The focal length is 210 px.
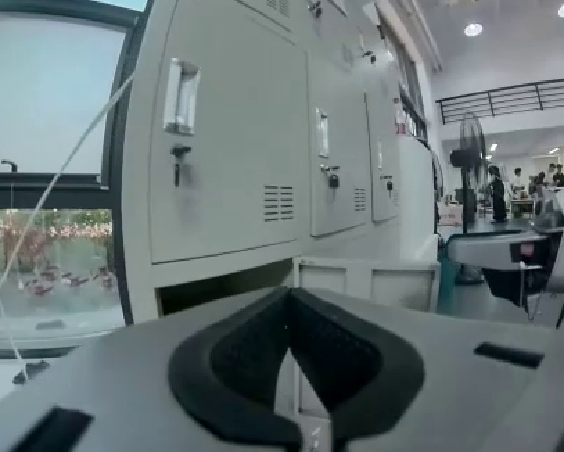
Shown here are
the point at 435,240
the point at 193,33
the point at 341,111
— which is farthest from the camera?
the point at 435,240

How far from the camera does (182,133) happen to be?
0.24 m

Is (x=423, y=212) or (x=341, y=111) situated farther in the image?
(x=423, y=212)

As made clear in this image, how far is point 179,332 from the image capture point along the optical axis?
7.1 cm

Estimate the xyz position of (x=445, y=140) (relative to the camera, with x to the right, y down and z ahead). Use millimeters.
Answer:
(4614, -2214, 4597)

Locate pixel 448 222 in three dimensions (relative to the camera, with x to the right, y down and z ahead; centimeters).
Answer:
(339.5, 5.5, 363.5)

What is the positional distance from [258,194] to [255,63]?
0.24 meters

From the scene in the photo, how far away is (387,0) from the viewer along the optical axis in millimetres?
2304

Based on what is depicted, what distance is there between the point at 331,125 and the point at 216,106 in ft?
0.95

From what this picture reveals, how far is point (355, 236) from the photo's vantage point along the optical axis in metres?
0.55

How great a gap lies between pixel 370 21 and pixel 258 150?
96.0 centimetres

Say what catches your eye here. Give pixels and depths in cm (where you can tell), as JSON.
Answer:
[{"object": "lockers", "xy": [234, 143], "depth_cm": 29.7}, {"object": "window", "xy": [27, 115]}, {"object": "open door", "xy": [366, 280], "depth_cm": 35.5}]

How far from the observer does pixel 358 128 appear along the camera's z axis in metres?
0.54

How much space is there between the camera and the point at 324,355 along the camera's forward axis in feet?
0.28

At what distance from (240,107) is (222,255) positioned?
231 mm

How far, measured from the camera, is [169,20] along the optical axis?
191mm

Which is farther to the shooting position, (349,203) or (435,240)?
(435,240)

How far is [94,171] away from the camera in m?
0.66
